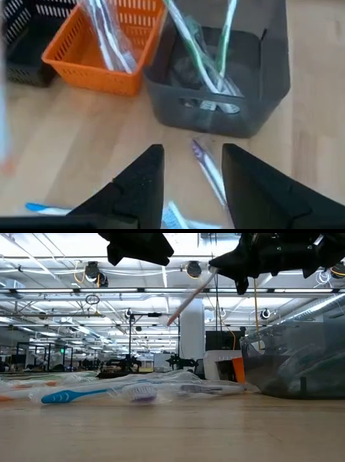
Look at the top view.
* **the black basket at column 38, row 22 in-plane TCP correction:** left 8 inches, up 1 inch
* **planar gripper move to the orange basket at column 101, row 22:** left 3 inches, up 1 inch
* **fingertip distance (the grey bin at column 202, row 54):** 9 inches
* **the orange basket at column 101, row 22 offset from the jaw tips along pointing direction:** 11 inches
